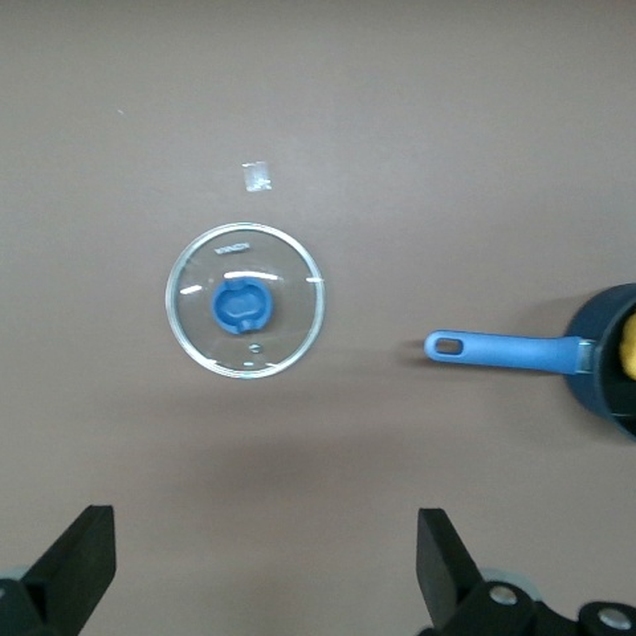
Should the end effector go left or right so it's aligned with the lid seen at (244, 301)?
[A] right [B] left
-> [B]
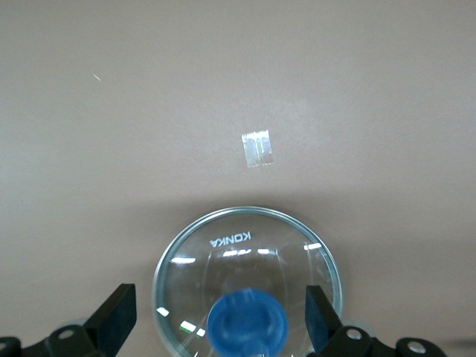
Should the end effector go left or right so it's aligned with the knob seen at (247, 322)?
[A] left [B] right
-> [B]
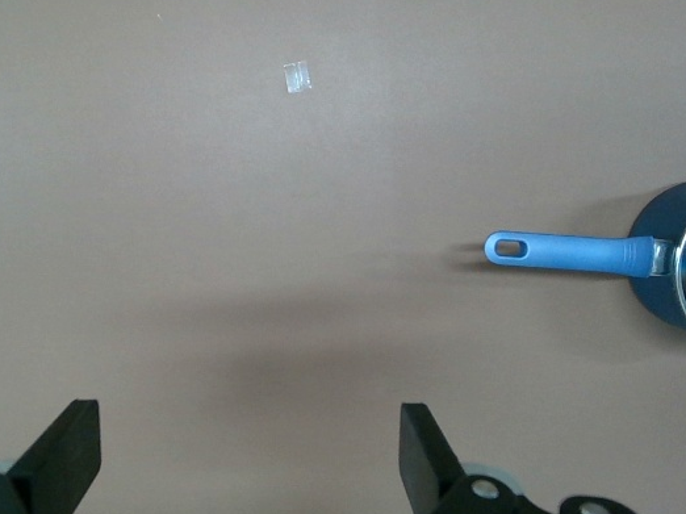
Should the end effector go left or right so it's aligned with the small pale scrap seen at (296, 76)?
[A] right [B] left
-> [A]
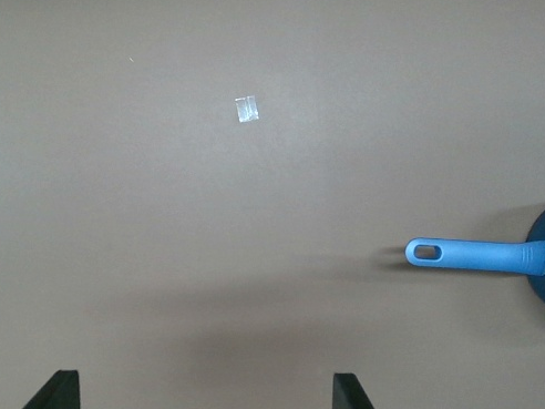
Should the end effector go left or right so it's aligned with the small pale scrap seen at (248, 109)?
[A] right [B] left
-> [A]
